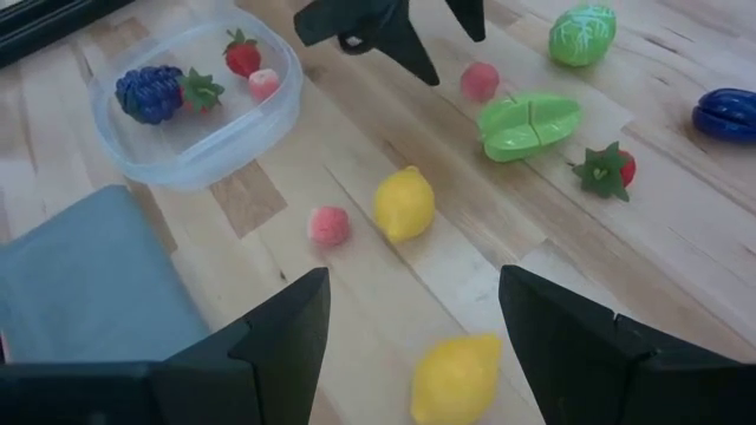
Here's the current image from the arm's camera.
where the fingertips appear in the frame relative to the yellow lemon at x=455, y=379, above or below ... above
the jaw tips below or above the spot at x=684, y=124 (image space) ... below
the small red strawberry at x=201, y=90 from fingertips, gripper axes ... left: 16.9 centimeters, up: 4.0 centimeters, forward: 25.9 centimeters
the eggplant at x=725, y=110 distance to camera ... 26.7 centimeters
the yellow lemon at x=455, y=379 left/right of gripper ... right
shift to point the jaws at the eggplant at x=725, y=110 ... right: 23.1 centimeters, up: 3.0 centimeters
